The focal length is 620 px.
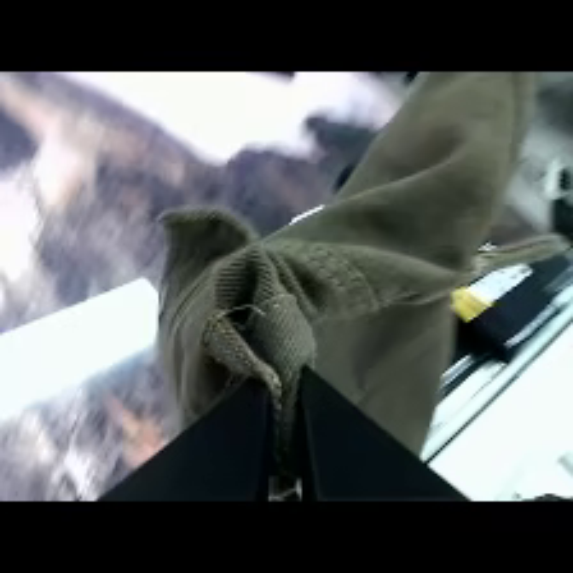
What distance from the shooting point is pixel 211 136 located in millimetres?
816

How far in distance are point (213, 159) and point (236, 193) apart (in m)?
0.059

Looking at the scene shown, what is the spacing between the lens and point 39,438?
540 mm

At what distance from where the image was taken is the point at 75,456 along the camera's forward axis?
0.545 meters

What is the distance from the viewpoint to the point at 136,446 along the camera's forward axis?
570mm

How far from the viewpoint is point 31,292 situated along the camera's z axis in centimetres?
60.4

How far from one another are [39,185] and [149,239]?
0.432ft

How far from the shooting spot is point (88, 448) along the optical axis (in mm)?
552

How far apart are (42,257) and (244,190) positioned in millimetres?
269

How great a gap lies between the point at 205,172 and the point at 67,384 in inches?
13.04

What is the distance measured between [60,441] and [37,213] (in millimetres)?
249

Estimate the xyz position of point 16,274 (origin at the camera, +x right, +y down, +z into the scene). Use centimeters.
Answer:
(-24.6, -2.0, 60.7)

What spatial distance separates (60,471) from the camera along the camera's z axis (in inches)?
21.02

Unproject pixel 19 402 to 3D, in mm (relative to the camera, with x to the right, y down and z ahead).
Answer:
(-221, 97, 549)

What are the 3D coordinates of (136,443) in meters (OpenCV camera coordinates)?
(-0.120, 0.139, 0.572)

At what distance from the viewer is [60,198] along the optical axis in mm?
674

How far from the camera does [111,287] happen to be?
2.096 ft

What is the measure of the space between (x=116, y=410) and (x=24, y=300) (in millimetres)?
141
